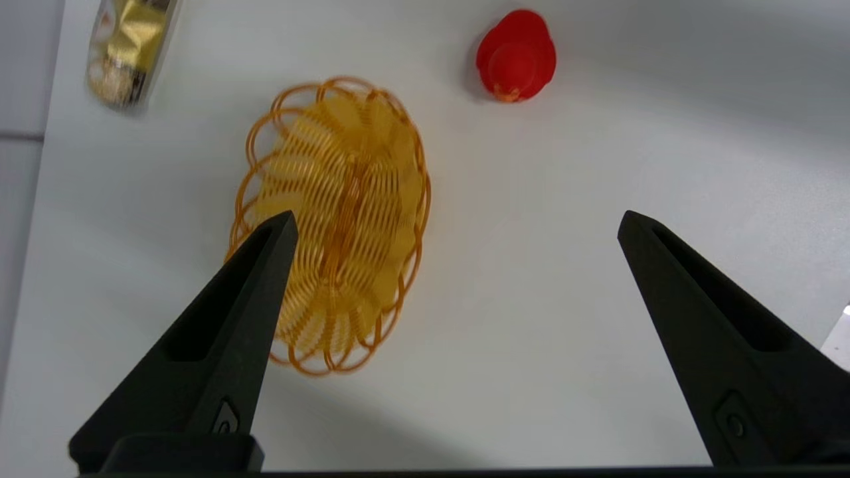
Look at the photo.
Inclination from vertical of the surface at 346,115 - 51°
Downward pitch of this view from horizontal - 75°
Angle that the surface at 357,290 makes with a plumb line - 73°
